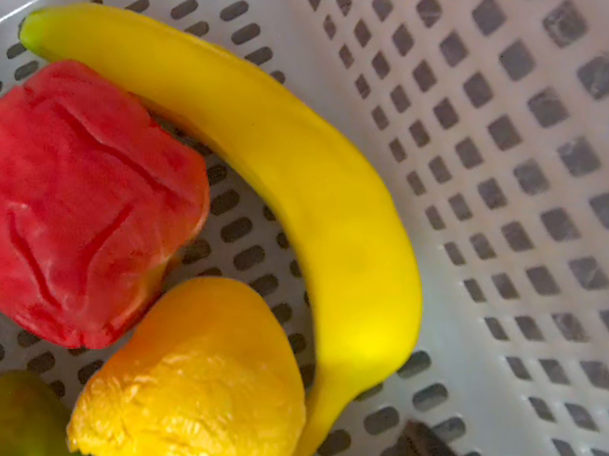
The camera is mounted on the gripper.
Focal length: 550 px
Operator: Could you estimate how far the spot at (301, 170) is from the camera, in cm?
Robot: 15.7 centimeters
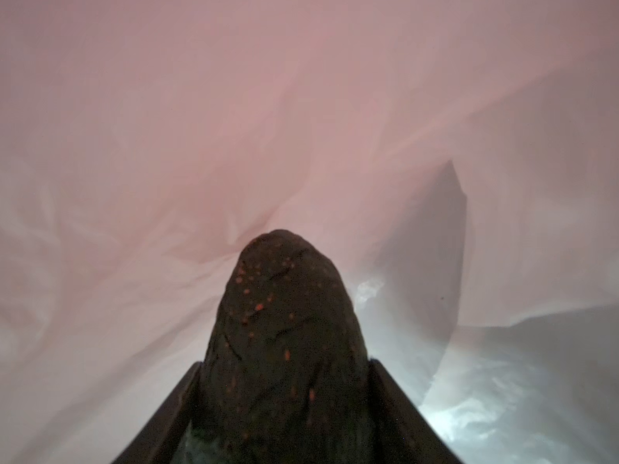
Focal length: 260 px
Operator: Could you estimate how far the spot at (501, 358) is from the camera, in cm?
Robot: 15.2 centimeters
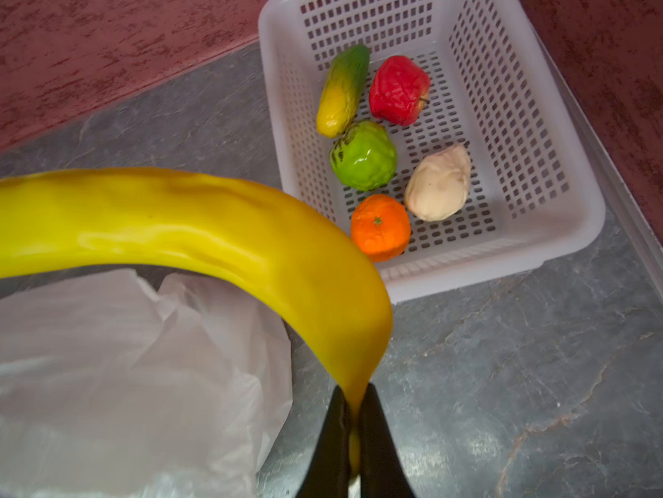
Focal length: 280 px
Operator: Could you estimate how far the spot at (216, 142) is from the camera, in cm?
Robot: 43.7 centimeters
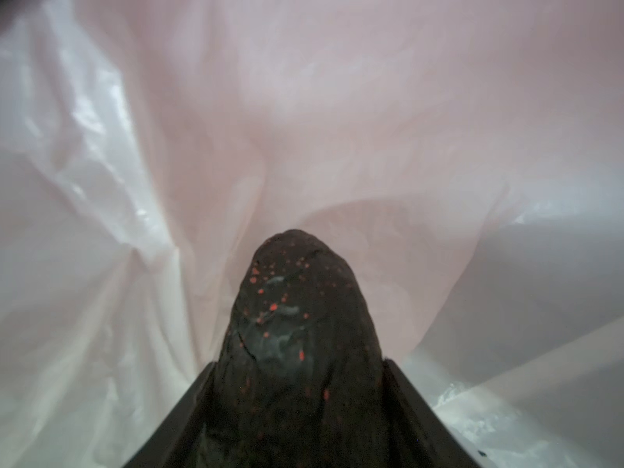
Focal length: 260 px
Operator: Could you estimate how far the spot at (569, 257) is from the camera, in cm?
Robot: 16.5 centimeters
